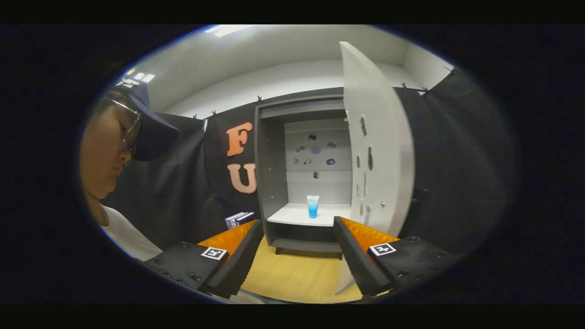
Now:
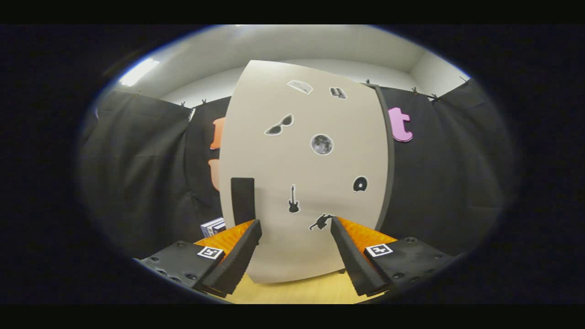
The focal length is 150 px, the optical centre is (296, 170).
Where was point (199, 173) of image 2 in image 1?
[220, 177]
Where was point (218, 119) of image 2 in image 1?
[231, 129]
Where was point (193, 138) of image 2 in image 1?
[210, 147]
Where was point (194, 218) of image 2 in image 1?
[218, 216]
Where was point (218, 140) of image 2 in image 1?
[234, 148]
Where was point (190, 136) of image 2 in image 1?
[207, 146]
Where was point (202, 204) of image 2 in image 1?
[224, 203]
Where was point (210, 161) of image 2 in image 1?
[229, 166]
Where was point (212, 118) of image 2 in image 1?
[225, 128]
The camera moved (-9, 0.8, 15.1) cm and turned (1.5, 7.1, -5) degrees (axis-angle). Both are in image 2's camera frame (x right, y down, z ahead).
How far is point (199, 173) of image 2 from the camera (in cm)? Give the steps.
In image 1: (220, 177)
Lens distortion: too large to triangulate
Estimated depth ≈ 107.1 cm
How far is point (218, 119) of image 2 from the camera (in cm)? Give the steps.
In image 1: (231, 129)
Lens distortion: too large to triangulate
Estimated depth ≈ 106.0 cm
